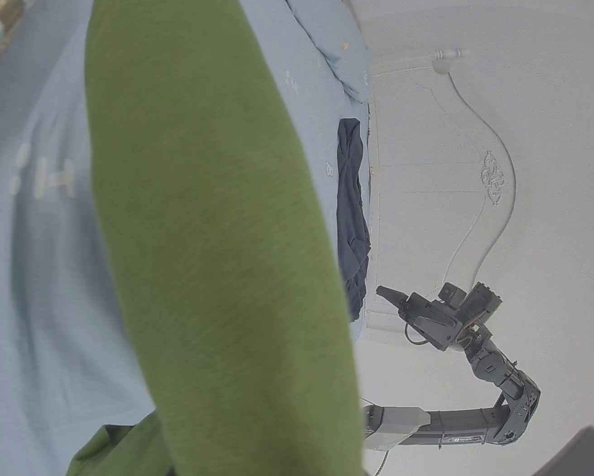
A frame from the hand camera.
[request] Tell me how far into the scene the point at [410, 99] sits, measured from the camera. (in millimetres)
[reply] I'd say 1032 millimetres.
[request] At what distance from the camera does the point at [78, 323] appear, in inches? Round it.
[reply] It's about 5 inches away.
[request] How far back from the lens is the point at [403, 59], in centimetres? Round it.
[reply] It's 106 centimetres away.
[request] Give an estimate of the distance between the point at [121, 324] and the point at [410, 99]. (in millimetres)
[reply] The distance is about 1363 millimetres.
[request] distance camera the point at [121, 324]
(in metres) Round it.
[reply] 0.15 metres or so.
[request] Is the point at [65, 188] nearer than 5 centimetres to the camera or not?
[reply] no
